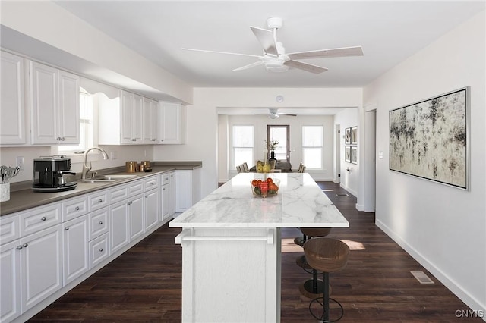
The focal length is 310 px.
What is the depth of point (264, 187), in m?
2.617
